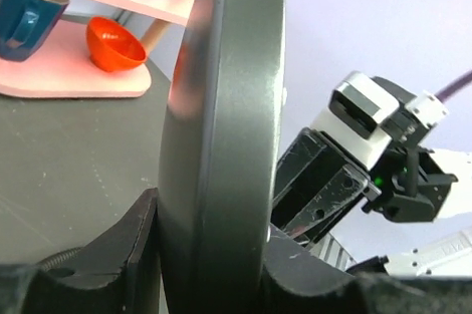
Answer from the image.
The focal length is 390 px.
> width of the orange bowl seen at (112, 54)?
The width of the orange bowl seen at (112, 54) is 0.099 m.
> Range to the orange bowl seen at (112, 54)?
The orange bowl seen at (112, 54) is at a depth of 0.630 m.
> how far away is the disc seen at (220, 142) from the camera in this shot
As far as I can tell, the disc seen at (220, 142) is 0.071 m from the camera.
